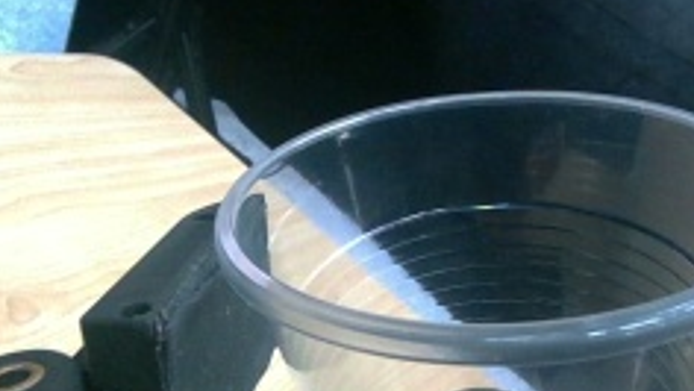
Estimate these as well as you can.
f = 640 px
**Question:** Judging from the image, how far is the spot at (233,221) from the spot at (360,366) (cm)?
**Answer:** 2.7

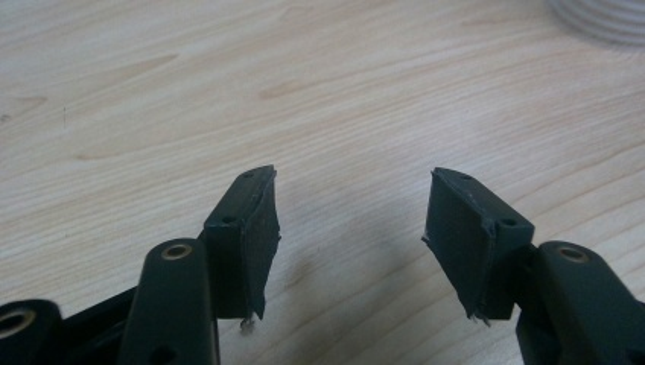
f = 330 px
**Question:** Judging from the image, how far is the spot at (381,280) from the spot at (93,323) (cm)?
**Answer:** 8.3

